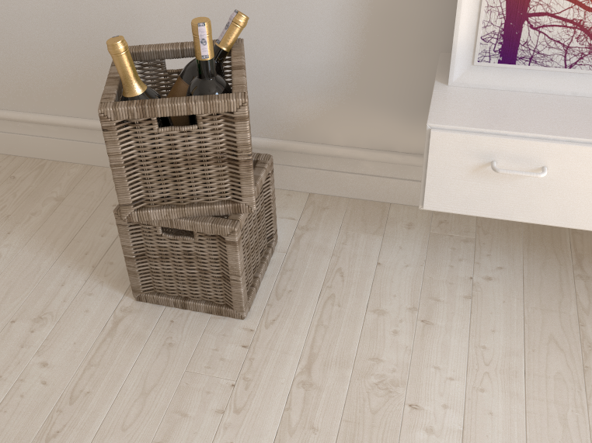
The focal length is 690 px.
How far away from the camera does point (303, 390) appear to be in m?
1.39

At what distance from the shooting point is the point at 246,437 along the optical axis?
1313mm

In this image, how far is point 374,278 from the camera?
1.64 metres

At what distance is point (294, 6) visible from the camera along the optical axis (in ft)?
5.20

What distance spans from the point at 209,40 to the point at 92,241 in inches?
30.0

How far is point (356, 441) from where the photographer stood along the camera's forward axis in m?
1.30

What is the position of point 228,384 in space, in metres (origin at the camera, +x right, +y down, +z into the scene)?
(-0.14, 0.33, 1.41)

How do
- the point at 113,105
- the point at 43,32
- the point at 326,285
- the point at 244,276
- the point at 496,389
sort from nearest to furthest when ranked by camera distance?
the point at 113,105 → the point at 496,389 → the point at 244,276 → the point at 326,285 → the point at 43,32

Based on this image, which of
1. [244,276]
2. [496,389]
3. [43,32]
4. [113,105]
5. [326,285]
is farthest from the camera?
[43,32]

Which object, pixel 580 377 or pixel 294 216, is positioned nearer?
pixel 580 377

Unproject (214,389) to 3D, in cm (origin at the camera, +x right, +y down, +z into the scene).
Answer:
(-17, 34, 140)

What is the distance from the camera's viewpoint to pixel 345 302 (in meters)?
1.58

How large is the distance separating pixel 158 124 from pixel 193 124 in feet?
0.22

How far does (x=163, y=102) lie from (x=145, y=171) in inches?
6.4

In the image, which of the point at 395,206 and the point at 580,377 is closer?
the point at 580,377

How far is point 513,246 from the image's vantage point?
1711mm

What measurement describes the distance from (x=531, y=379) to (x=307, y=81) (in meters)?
0.85

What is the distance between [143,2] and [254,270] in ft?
2.38

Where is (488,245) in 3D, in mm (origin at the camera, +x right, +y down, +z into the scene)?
(473, 58, 1715)

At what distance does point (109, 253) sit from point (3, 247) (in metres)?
0.29

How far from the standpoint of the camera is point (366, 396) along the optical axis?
4.52ft

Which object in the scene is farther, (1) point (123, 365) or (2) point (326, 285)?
(2) point (326, 285)

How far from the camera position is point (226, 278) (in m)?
1.49
